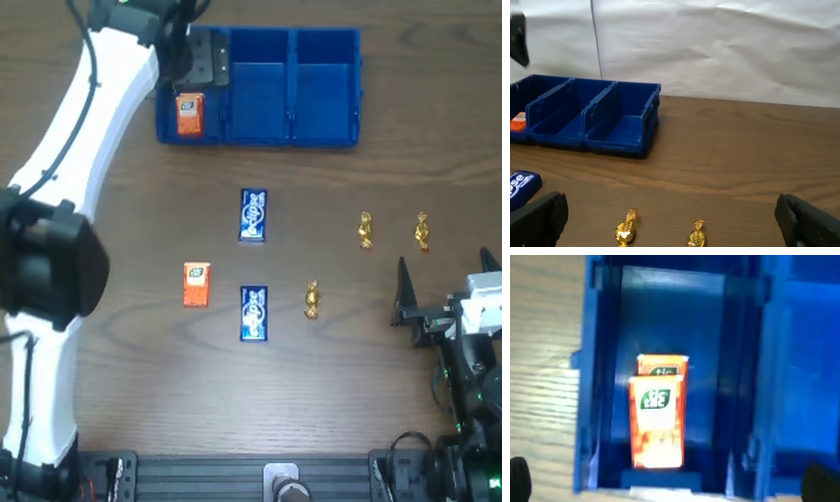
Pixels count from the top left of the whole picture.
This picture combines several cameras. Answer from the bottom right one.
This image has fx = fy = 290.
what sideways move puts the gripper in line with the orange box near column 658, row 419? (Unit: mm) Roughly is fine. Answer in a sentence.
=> I need to move sideways to line up with the orange box near column 658, row 419, and the move is 7 mm to the left.
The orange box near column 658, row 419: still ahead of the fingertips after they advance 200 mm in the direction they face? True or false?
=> false
